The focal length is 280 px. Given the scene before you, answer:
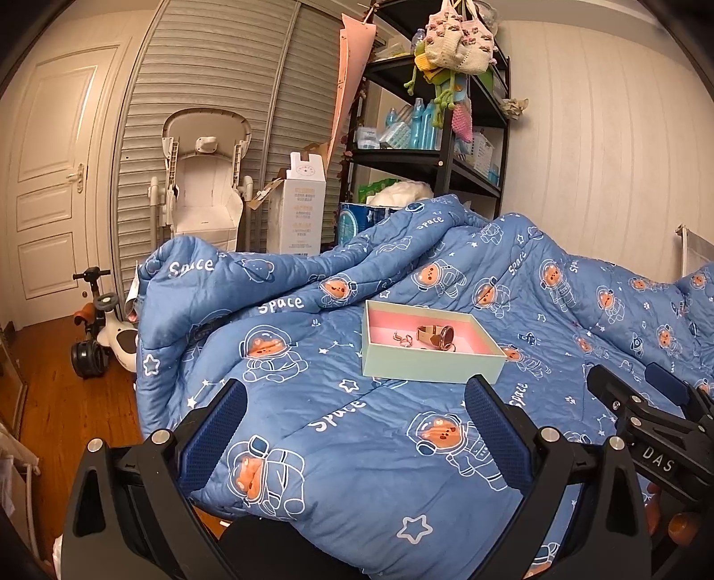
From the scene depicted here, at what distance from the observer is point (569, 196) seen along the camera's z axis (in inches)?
41.76

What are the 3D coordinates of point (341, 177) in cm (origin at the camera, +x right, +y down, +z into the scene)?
(-6.6, -54.0, 111.6)

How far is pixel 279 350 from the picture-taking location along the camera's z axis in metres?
0.339

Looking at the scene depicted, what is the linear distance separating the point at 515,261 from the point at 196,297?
2.086ft

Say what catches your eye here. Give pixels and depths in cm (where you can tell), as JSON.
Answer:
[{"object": "blue space-print quilt", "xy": [357, 428], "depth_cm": 24.6}, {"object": "white baby seat", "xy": [205, 188], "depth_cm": 116.8}, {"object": "pale green box", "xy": [429, 368], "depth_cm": 33.7}, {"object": "ride-on toy", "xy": [103, 330]}, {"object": "rose-gold watch", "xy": [435, 336], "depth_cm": 42.2}, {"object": "tall white carton", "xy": [304, 205], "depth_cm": 68.9}]

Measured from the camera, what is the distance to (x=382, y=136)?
99.1 centimetres

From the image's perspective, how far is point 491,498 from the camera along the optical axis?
0.168m

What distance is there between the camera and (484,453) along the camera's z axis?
0.226 meters

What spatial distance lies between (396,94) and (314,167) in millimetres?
883

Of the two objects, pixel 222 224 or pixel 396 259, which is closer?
pixel 396 259

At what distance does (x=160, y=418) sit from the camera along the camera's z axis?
0.265 metres

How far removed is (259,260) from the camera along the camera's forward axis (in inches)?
15.92

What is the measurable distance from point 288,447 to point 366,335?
0.190 meters

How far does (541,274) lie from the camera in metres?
0.550

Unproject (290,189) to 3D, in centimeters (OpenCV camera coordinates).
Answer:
(-17.0, -28.6, 65.4)

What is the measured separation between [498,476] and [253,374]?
0.280 m

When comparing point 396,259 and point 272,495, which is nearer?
point 272,495
